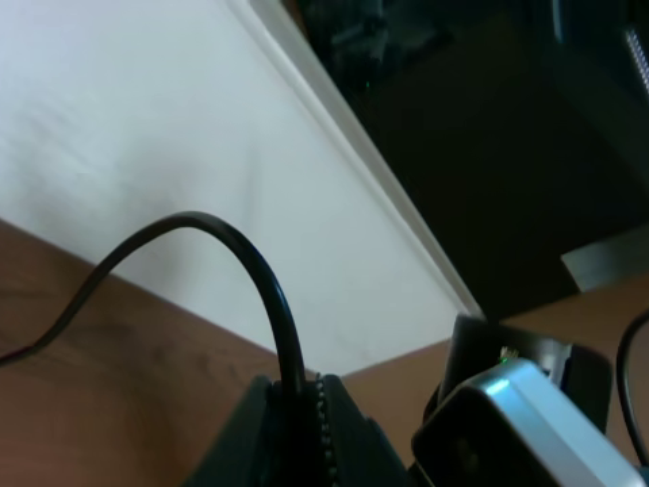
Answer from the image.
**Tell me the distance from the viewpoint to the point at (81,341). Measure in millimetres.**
501 mm.

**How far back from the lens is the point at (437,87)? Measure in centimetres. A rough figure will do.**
106 cm or so.

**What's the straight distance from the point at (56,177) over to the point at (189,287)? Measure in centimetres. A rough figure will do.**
Roughly 26 cm.

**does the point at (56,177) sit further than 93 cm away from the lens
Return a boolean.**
False

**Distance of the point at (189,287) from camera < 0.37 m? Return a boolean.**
False

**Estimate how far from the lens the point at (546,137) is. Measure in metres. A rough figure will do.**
Roughly 0.94 m from the viewpoint.

